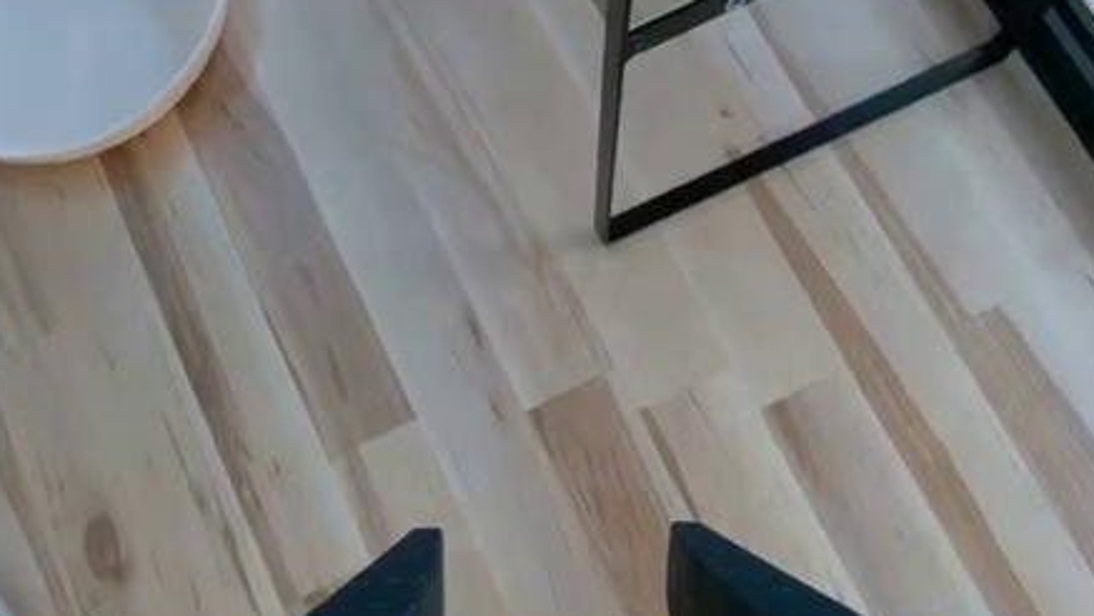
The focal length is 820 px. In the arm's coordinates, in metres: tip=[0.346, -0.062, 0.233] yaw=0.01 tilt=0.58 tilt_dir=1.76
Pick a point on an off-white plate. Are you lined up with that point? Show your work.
Off-white plate: pixel (36, 61)
Where the gripper would land: (576, 583)
Gap right in the image: about -0.265 m
Gap up in the image: about 0.258 m
Image right, in the arm's axes = (cos(yaw), sin(yaw)) = (cos(0.01), sin(0.01)) = (1.000, 0.010)
Image up, in the arm's axes = (-sin(yaw), cos(yaw)) = (-0.010, 1.000)
Move = gap right * image right + gap up * image up = -0.265 * (1.000, 0.010) + 0.258 * (-0.010, 1.000) = (-0.268, 0.255) m
New position = tip + move = (0.346, -0.062) + (-0.268, 0.255) = (0.078, 0.193) m
Length of the move = sqrt((-0.268)^2 + 0.255^2) = 0.370 m
Lined up (within 0.02 m)? 0.370 >= 0.02, so no
